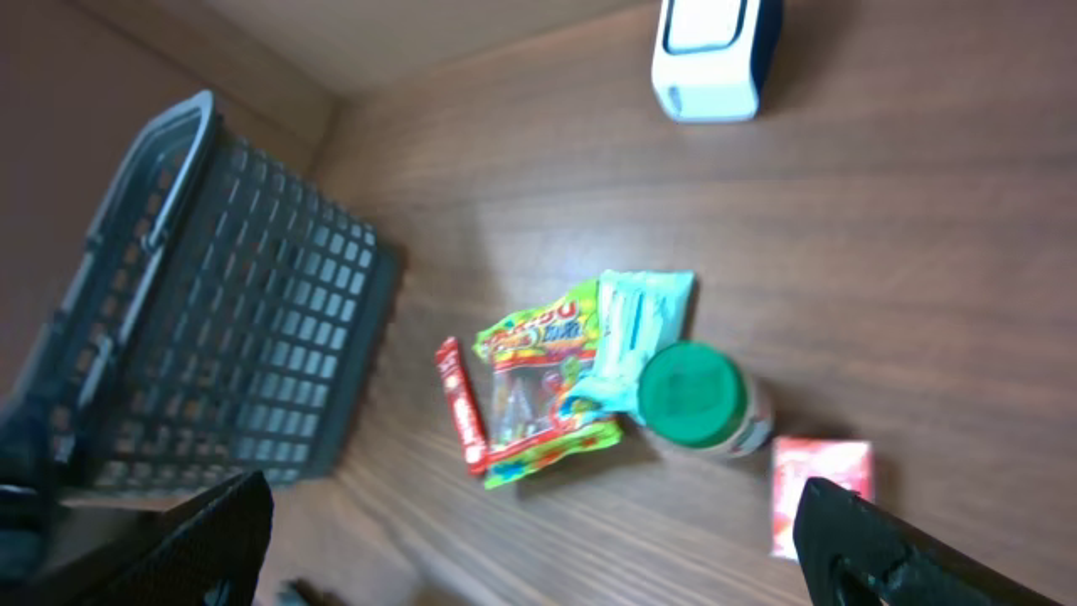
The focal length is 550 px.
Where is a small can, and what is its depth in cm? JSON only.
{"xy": [704, 406], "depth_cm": 33.3}
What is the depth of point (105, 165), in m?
0.81
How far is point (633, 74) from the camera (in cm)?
58.3
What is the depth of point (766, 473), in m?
0.38
